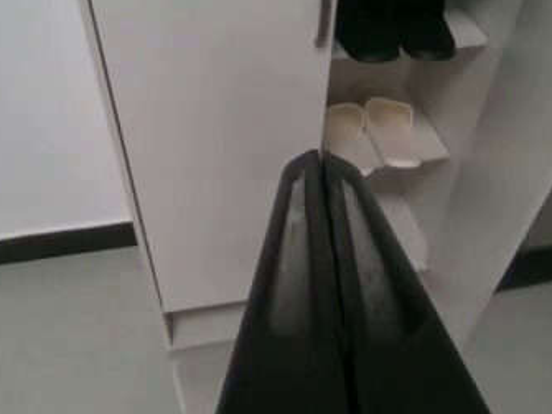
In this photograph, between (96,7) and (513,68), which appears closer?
(96,7)

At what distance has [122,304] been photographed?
1.098m

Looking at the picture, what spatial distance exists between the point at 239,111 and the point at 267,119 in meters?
0.039

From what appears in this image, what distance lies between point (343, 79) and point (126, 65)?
504 mm

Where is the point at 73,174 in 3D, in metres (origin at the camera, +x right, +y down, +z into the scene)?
(-0.385, -0.063, 1.018)

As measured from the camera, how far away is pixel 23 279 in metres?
1.123

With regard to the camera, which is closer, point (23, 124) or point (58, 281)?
point (23, 124)

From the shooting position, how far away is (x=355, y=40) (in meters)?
0.688

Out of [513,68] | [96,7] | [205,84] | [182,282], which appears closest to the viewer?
[96,7]

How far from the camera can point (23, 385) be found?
98.5 centimetres

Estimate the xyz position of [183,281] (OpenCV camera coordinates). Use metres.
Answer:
(-0.146, 0.116, 0.851)

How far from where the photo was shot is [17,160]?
96.7 centimetres

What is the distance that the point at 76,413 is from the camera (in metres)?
0.957

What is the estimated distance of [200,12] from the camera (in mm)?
525

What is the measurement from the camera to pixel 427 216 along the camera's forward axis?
3.325ft

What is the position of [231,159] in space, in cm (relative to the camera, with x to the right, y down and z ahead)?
(-5.7, -6.1, 68.4)

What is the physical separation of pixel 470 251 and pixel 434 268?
0.150 m

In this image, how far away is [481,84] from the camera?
767 mm

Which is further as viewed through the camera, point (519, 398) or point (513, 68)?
point (519, 398)

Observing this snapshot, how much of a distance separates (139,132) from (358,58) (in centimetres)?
28.8

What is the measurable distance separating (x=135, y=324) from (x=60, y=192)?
0.298 meters

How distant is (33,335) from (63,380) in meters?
0.118

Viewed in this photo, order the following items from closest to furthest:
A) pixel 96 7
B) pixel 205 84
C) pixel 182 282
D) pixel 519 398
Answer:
pixel 96 7 → pixel 205 84 → pixel 182 282 → pixel 519 398
